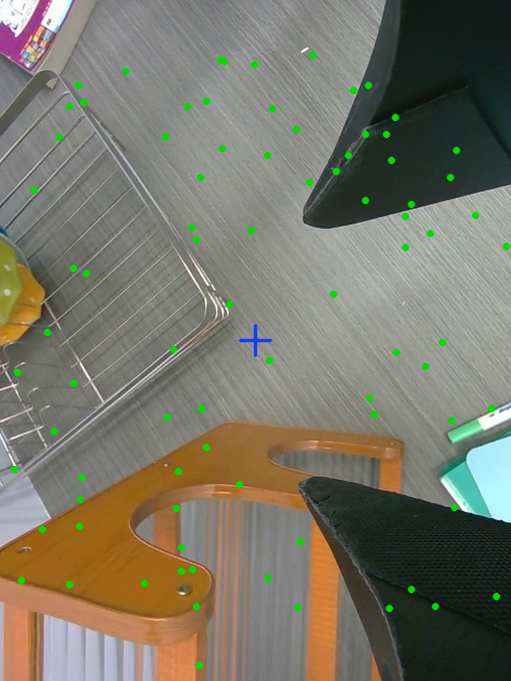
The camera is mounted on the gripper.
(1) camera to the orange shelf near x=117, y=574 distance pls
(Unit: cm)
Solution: Looks like 18.2 cm.
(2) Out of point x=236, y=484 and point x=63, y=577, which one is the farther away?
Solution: Point x=236, y=484 is the more distant one.
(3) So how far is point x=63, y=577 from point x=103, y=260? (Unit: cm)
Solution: I'd say 40.8 cm.
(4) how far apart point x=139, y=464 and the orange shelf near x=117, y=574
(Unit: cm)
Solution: Approximately 34.2 cm.
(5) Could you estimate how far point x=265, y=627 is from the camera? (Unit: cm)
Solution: Close to 46.4 cm.
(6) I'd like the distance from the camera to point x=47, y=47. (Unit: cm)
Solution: Estimated at 50.2 cm.
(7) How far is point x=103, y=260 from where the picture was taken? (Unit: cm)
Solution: 51.7 cm, roughly.
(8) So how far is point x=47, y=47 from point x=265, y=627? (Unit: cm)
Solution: Roughly 72.8 cm.
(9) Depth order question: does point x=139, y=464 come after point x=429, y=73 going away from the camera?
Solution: Yes.
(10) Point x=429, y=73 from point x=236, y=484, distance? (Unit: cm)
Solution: Somewhere around 25.9 cm.
